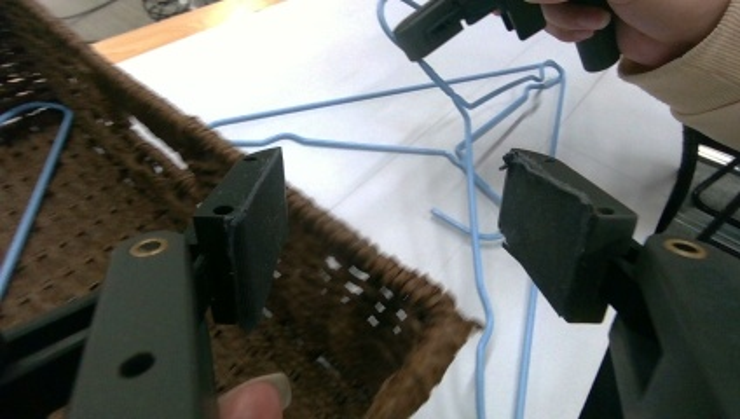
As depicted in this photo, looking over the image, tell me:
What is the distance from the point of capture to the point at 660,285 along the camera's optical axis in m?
0.063

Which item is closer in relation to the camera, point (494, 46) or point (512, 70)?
point (512, 70)

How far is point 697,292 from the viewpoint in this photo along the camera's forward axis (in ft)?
0.196

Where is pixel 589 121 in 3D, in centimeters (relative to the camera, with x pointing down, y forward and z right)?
(-9.0, 38.3, 22.3)

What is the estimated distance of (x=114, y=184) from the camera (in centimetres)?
28.3

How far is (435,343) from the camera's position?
4.14 inches

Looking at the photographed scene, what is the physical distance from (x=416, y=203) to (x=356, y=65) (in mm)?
203

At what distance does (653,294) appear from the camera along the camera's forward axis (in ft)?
0.210

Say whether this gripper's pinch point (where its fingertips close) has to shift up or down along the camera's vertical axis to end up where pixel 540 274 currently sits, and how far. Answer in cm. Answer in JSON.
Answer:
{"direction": "down", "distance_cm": 2.1}

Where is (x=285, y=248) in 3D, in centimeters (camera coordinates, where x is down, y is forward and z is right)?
(1.7, 16.6, -3.7)

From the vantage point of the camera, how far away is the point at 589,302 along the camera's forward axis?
8.3cm

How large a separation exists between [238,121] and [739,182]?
53.42 inches

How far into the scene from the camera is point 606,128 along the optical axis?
1.235 feet

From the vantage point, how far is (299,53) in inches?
16.84

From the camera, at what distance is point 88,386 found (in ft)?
0.158

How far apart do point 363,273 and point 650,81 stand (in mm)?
242

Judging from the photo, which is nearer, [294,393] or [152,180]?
[294,393]

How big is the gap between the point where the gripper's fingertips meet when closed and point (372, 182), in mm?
202

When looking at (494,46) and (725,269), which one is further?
(494,46)

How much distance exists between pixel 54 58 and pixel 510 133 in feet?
1.190

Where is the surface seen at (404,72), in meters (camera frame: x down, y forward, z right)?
(-0.152, 0.418, 0.037)

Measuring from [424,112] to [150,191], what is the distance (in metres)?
0.249

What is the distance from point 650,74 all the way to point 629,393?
0.831 ft

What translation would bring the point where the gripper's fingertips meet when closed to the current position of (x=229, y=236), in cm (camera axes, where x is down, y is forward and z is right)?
(1.0, -3.1, -3.3)

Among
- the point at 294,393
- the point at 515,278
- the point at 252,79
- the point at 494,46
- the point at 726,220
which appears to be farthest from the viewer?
the point at 726,220

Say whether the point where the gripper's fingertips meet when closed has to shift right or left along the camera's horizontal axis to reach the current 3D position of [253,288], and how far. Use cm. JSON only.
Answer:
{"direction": "left", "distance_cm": 3.1}

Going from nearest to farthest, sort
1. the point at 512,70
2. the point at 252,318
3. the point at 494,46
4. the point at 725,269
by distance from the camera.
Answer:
1. the point at 725,269
2. the point at 252,318
3. the point at 512,70
4. the point at 494,46
